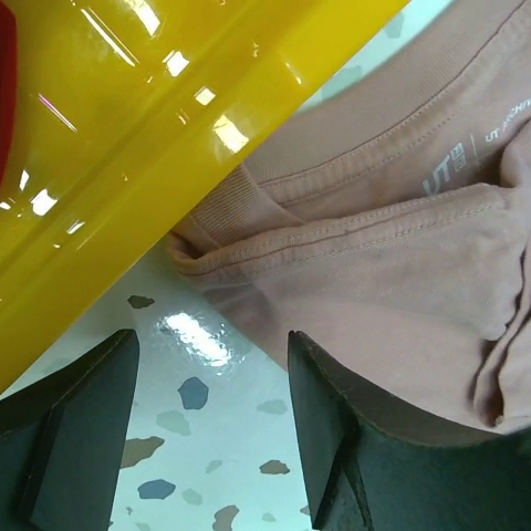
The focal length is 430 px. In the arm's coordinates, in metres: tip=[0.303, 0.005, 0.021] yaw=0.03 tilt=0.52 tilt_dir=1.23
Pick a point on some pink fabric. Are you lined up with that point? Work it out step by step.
Pink fabric: at (401, 226)
Spot straight below the gripper: (205, 322)
Error right in the image ≈ 0.063 m
Error up in the image ≈ 0.039 m
Image right, in the arm's axes = (cos(yaw), sin(yaw)) = (cos(0.03), sin(0.03)) = (1.000, 0.030)
Image up, in the arm's axes = (-sin(yaw), cos(yaw)) = (-0.030, 1.000)
Move = error right × image right + error up × image up = 0.063 × (1.000, 0.030) + 0.039 × (-0.030, 1.000) = (0.062, 0.041) m
Goal = tip + move = (0.303, 0.005) + (0.062, 0.041) = (0.365, 0.046) m
Distance to move = √(0.062² + 0.041²) = 0.074 m
Lined up (within 0.02 m)? 0.074 ≥ 0.02, so no
